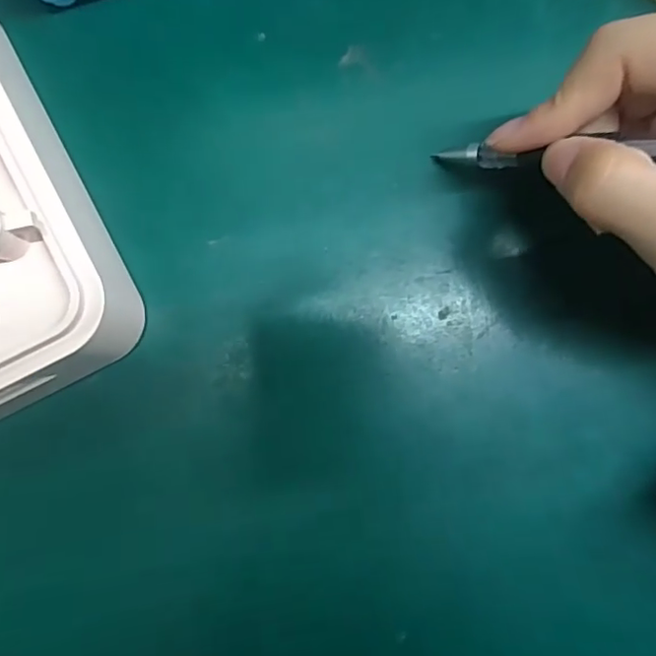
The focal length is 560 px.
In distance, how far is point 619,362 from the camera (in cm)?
22.7

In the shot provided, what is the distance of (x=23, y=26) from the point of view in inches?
7.10

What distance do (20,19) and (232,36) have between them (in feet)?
0.224

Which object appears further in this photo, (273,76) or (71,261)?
(273,76)

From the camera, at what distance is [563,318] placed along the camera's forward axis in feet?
0.772

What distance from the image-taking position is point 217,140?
21.3 centimetres

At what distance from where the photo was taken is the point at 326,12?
0.194 meters

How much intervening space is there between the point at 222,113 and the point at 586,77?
0.126 m

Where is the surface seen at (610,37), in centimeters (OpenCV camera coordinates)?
(7.0, -7.2, 13.8)

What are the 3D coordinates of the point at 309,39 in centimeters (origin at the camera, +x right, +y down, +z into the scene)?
(-0.7, -10.3, 19.9)

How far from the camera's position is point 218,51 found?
0.200 meters

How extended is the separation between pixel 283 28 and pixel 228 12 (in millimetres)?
20

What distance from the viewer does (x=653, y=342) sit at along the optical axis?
21.3 cm

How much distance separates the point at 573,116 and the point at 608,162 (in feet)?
0.077

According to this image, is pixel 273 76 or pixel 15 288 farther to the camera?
pixel 273 76

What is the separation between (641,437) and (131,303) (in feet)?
0.654

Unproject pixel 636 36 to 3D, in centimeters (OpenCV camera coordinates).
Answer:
(7.5, -7.1, 13.5)

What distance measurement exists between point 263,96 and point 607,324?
161 millimetres

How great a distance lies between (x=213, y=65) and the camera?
20.1cm

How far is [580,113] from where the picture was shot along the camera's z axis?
14.7 cm
